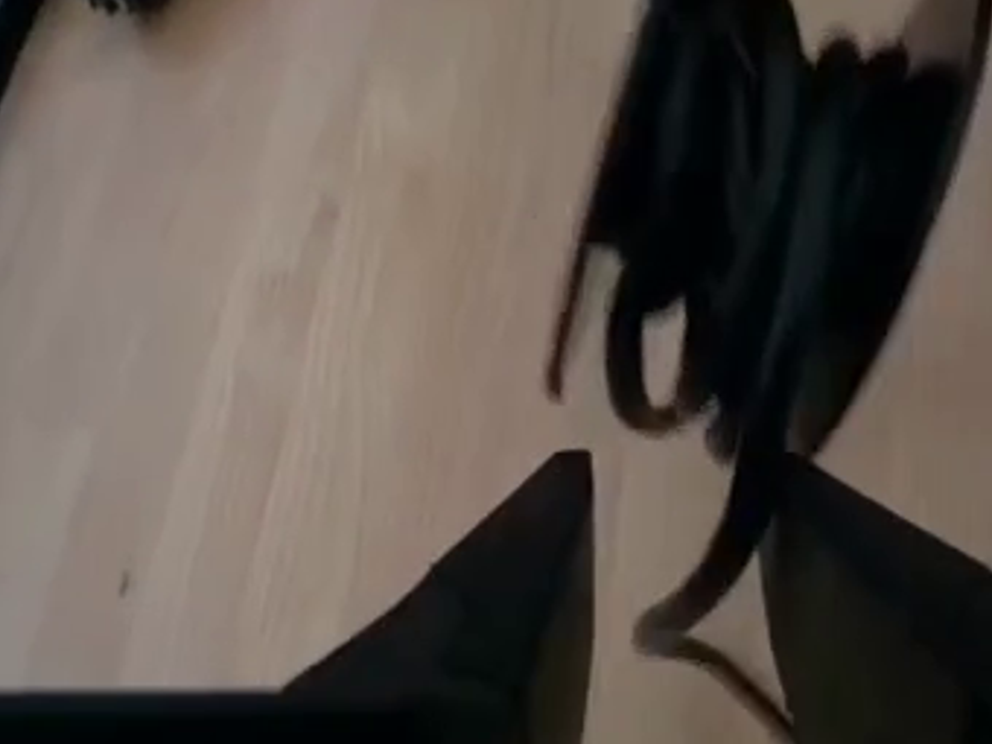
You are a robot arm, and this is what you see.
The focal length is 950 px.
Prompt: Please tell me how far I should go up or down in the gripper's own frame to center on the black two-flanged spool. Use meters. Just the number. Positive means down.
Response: -0.037

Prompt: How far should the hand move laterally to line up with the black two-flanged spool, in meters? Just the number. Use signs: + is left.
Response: -0.012

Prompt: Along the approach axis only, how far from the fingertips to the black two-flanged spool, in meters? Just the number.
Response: 0.016

